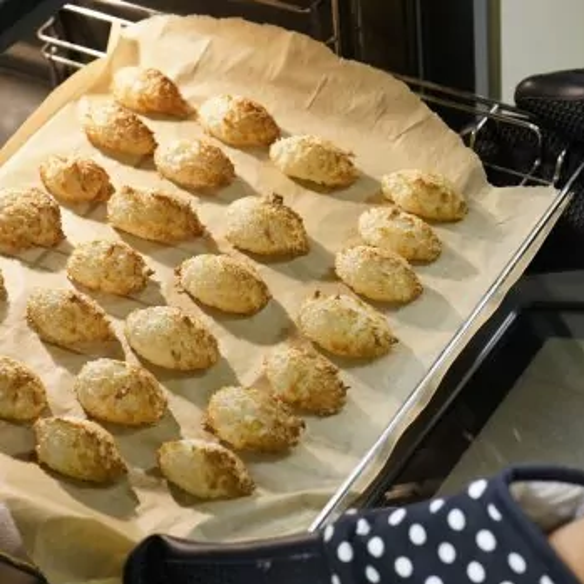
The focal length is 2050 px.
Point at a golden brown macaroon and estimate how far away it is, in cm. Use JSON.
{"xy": [345, 327], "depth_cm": 119.2}
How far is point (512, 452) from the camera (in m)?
1.200
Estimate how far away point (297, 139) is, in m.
1.276
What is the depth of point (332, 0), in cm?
125.0
